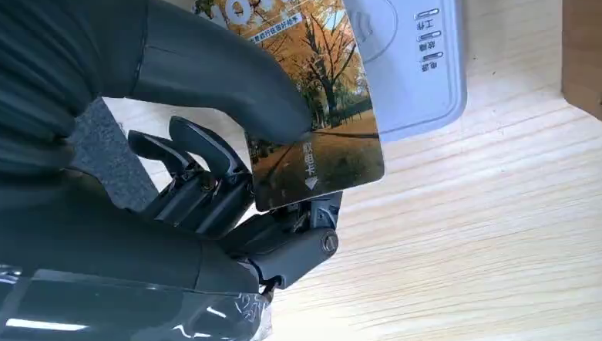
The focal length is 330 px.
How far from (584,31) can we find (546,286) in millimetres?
180

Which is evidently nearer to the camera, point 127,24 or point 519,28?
point 127,24

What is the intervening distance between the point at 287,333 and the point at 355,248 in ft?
0.365

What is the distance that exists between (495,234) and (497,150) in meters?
0.063

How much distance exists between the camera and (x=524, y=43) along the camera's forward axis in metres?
0.167

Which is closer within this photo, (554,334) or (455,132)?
(455,132)

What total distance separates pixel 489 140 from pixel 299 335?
0.706 ft

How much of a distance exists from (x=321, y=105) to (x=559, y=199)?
179mm

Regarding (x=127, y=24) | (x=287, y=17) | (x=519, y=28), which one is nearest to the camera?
(x=127, y=24)

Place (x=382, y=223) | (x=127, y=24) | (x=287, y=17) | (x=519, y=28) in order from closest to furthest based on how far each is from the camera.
(x=127, y=24) → (x=287, y=17) → (x=519, y=28) → (x=382, y=223)

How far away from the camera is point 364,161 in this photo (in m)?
0.122

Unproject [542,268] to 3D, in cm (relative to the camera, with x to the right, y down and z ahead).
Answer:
(17.1, 7.0, 23.1)

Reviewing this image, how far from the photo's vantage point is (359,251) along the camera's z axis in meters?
0.233

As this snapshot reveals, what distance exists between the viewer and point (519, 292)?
0.244 meters

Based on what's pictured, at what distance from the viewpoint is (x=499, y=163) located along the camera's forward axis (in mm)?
195

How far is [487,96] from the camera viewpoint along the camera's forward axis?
0.180 m

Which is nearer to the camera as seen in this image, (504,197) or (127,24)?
(127,24)

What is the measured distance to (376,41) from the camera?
0.467ft

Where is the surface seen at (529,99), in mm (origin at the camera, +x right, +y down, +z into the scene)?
(125, -39, 179)

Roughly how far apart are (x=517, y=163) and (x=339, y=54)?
142 mm

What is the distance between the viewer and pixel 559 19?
0.162 m

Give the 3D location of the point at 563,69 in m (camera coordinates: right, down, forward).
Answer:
(0.140, -0.054, 0.174)

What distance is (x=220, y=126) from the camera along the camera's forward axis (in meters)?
0.194
